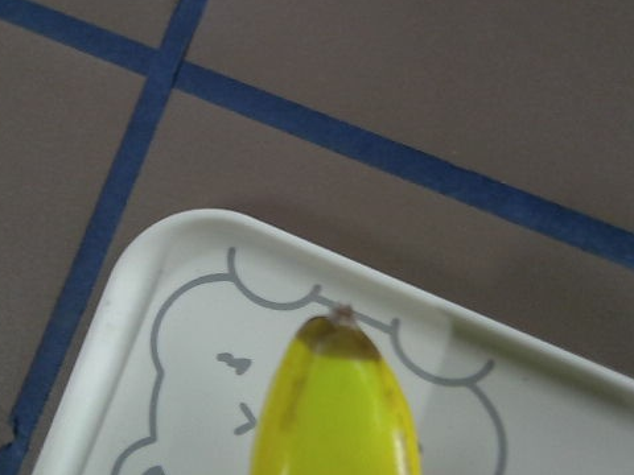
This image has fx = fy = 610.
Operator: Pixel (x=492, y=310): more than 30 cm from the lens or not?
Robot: no
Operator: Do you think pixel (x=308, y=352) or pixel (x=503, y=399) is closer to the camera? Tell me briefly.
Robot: Looking at pixel (x=308, y=352) and pixel (x=503, y=399), the camera sits closer to pixel (x=308, y=352).
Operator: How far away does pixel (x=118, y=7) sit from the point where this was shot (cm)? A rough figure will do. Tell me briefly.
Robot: The depth of pixel (x=118, y=7) is 20 cm.
